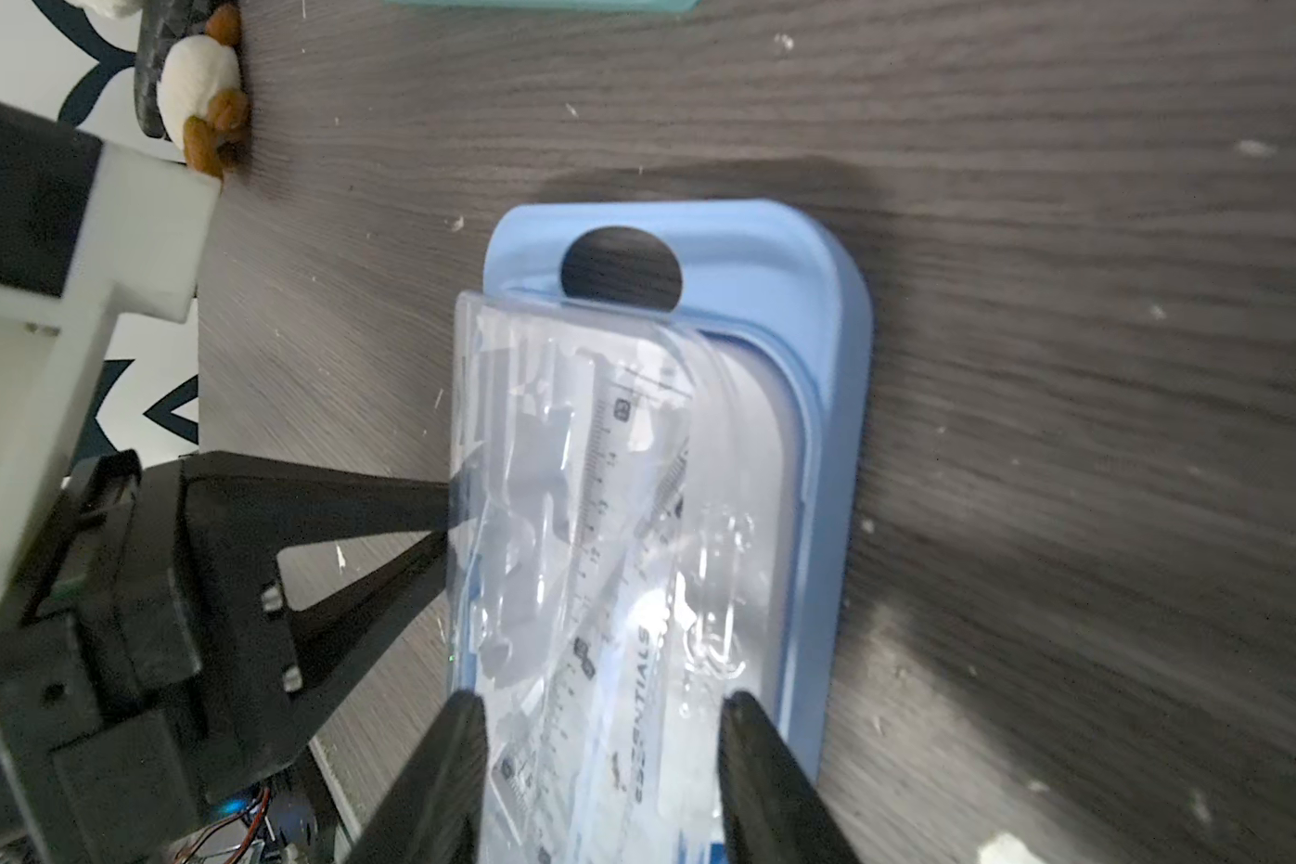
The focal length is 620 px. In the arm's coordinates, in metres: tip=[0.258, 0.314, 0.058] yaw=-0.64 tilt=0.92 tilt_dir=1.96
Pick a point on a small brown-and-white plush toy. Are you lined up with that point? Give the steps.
Small brown-and-white plush toy: pixel (206, 107)
Going straight down, the gripper lands at: (716, 671)
Gap right in the picture ≈ -0.379 m
Gap up in the picture ≈ 0.182 m
Picture right, in the arm's axes = (cos(yaw), sin(yaw)) = (cos(-0.64), sin(-0.64)) = (0.802, -0.597)
Picture up, in the arm's axes = (-sin(yaw), cos(yaw)) = (0.597, 0.802)
Move = gap right × picture right + gap up × picture up = -0.379 × (0.802, -0.597) + 0.182 × (0.597, 0.802) = (-0.195, 0.372) m
Goal = tip + move = (0.258, 0.314) + (-0.195, 0.372) = (0.063, 0.686) m
Length of the move = √((-0.195)² + 0.372²) = 0.420 m
Lined up (within 0.02 m)? 0.420 ≥ 0.02, so no
